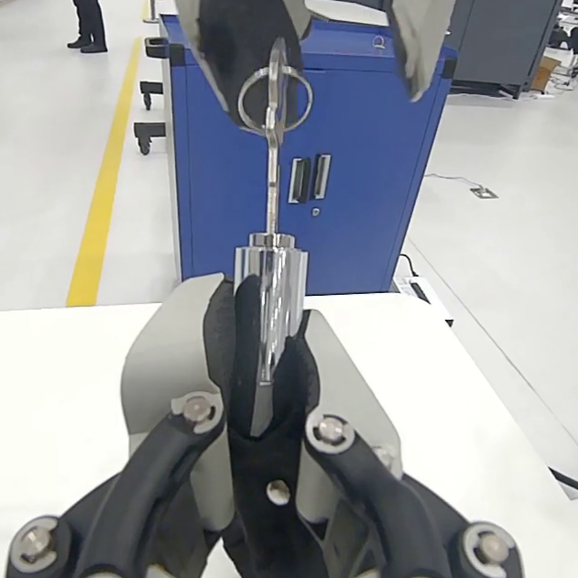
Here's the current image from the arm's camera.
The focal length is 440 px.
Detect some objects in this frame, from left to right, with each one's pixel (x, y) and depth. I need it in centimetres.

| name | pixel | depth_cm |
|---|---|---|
| blue tool cabinet | [352, 174] | 107.9 |
| white power strip | [419, 287] | 164.9 |

